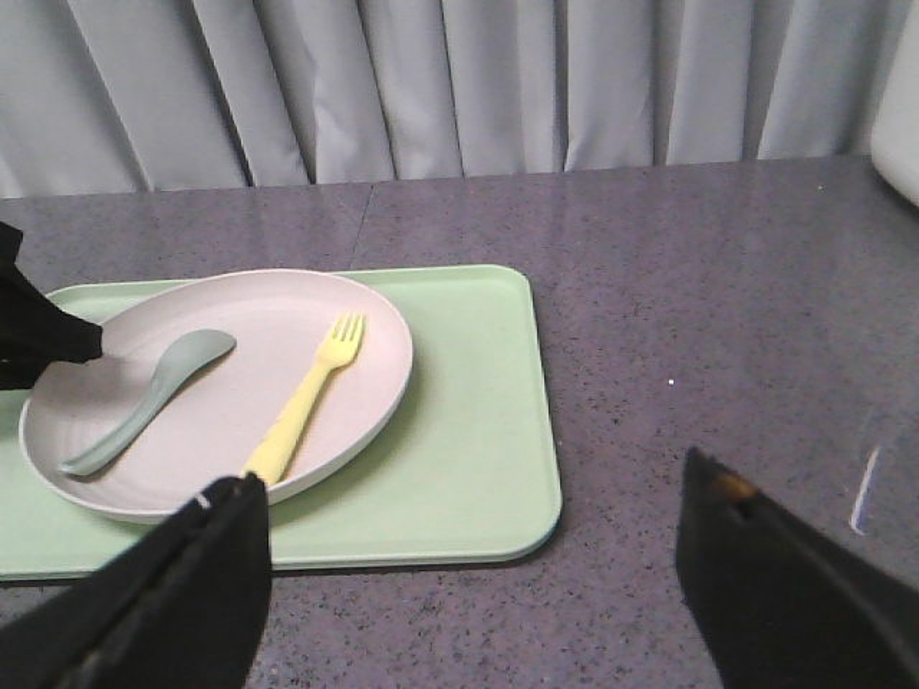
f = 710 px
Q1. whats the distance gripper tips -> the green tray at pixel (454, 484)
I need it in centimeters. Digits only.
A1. 26.7

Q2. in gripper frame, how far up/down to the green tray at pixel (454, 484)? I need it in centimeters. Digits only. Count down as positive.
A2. 14.0

